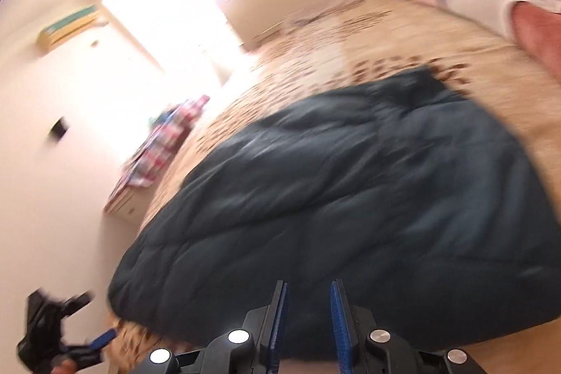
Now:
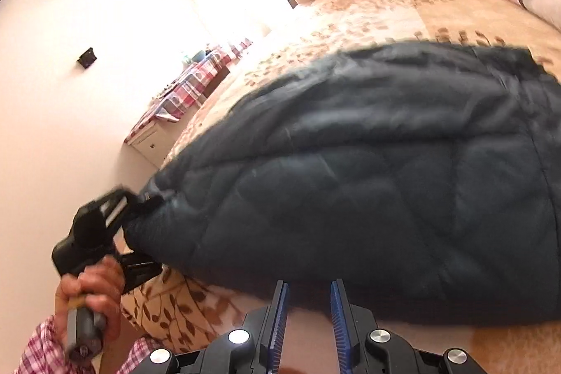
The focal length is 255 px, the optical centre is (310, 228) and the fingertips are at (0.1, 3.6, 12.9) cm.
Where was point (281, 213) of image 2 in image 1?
[205, 285]
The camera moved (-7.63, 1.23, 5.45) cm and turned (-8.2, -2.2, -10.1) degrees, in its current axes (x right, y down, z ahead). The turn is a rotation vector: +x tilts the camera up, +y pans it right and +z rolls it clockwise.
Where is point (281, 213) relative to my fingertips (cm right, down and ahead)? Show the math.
Same point in image 1: (205, 285)
Lens distortion: too large to triangulate
Estimated depth ~ 16.6 cm
Right of the camera = (x - centre x) * depth / focal length = (281 - 310) * 16.6 / 255 = -1.9 cm
Down from the camera = (y - centre y) * depth / focal length = (213 - 228) * 16.6 / 255 = -1.0 cm
Offset = (right, down, depth) - fingertips = (-1.9, -1.0, 16.6) - (0.1, 3.6, 12.9) = (-2.0, -4.6, 3.7) cm
Would the fingertips close on that exact spot? no
